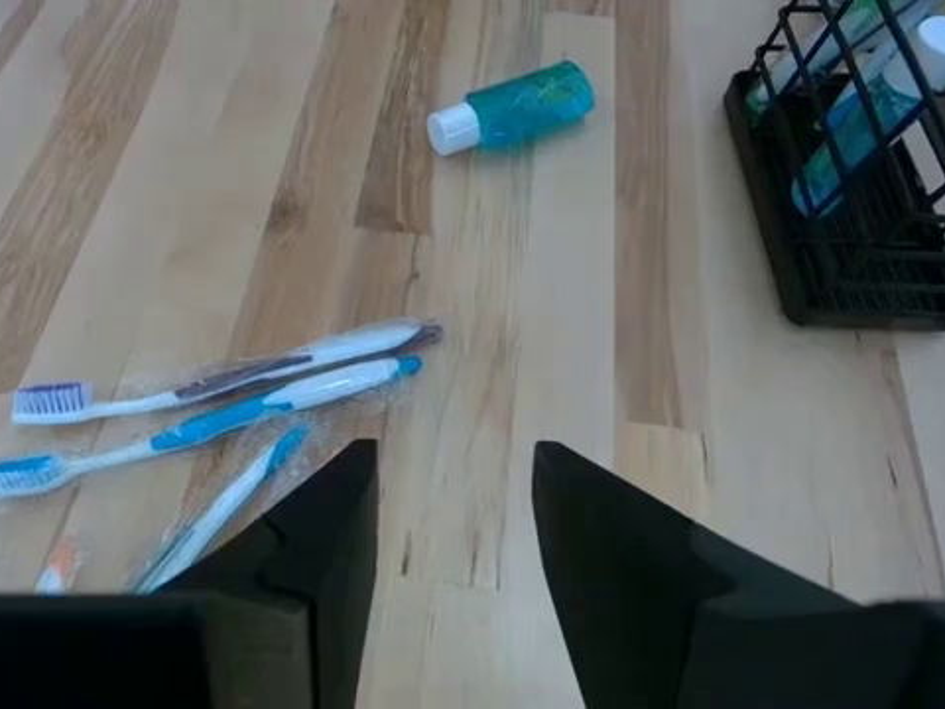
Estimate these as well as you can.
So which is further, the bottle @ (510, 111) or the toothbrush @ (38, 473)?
The bottle

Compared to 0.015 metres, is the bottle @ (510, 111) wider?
Yes

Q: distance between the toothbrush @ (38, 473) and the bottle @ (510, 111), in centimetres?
Approx. 28.0 centimetres

